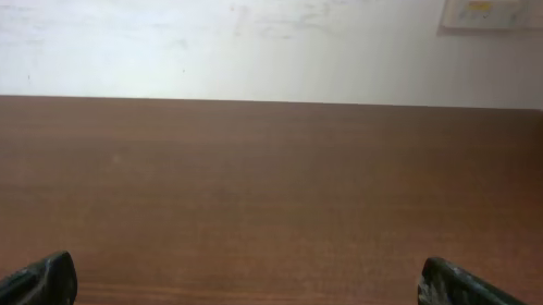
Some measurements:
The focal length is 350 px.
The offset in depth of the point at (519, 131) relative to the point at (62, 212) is 24.4 centimetres.
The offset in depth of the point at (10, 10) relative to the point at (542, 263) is 17.4 centimetres.
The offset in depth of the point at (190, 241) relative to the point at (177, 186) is -7.0 centimetres.
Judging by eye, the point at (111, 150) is 45.5 centimetres from the camera.
